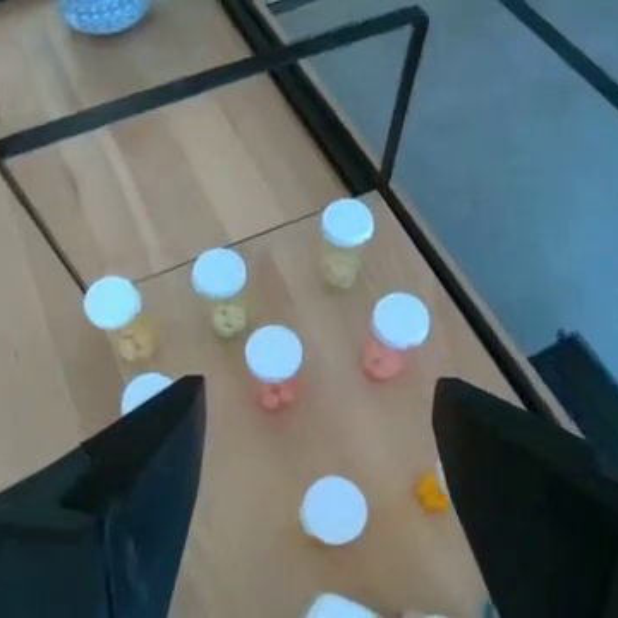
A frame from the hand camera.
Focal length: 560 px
Which side of the bottle at pixel (218,275) needs a block so the white cap at pixel (400,315) can't slide sideways into it, left or right, from the camera's view?
Right.
Passing an item from the spot of the bottle at pixel (218,275) to the spot of the white cap at pixel (400,315), which image direction does it move: right or left?
Right.
